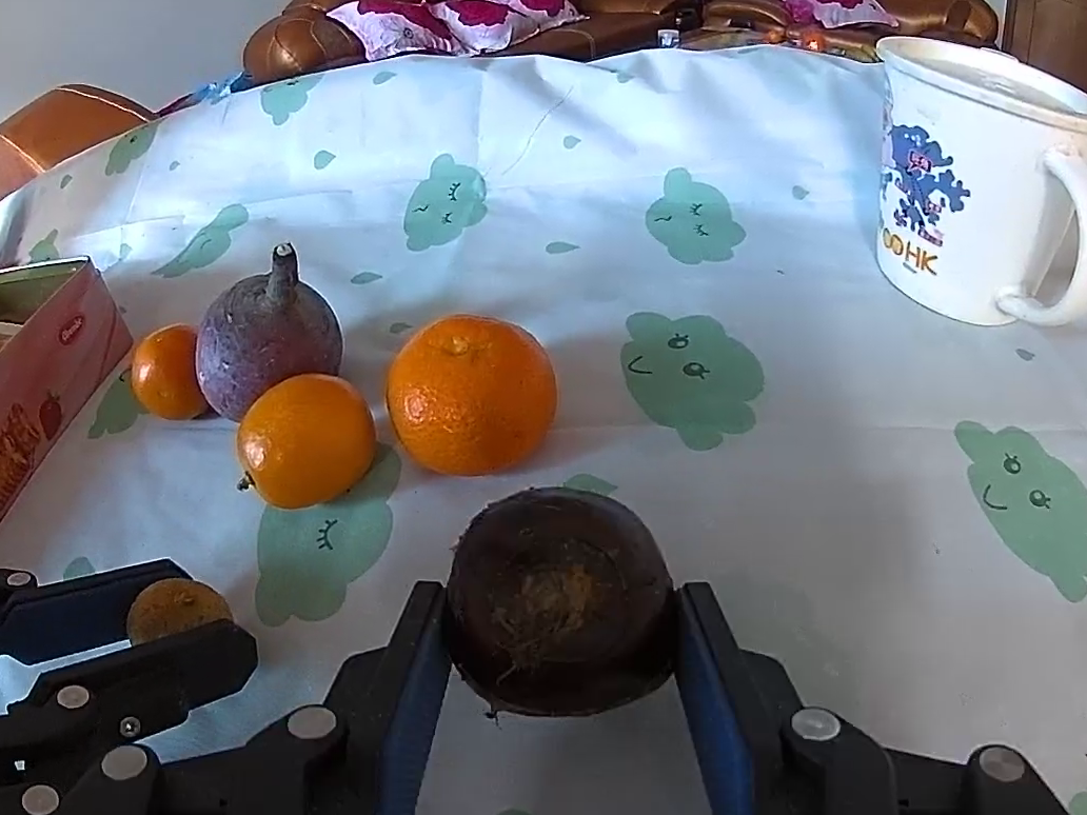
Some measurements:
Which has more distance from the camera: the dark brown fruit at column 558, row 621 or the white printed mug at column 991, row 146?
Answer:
the white printed mug
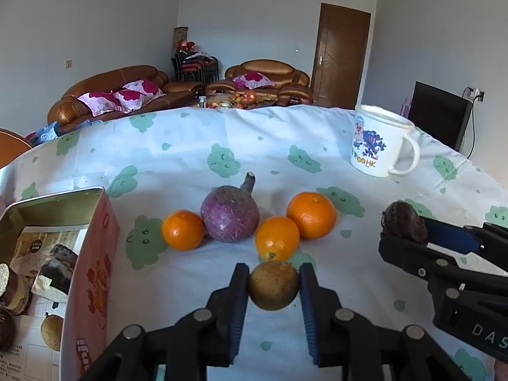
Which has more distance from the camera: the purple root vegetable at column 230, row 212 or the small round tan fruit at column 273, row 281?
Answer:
the purple root vegetable
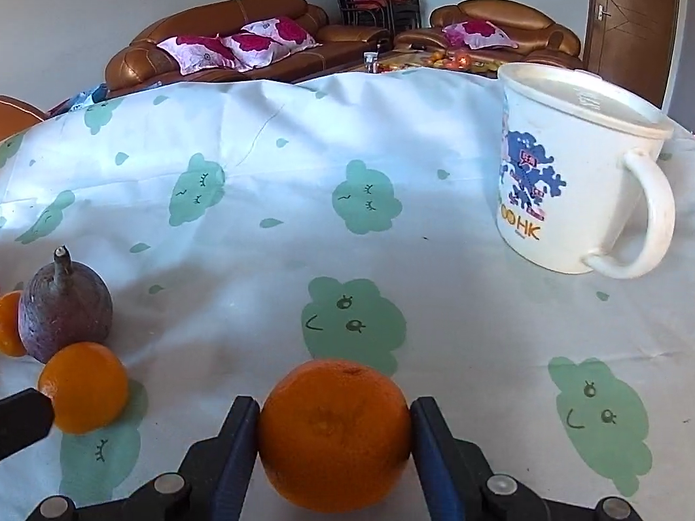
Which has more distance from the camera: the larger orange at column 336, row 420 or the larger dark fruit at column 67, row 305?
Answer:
the larger dark fruit
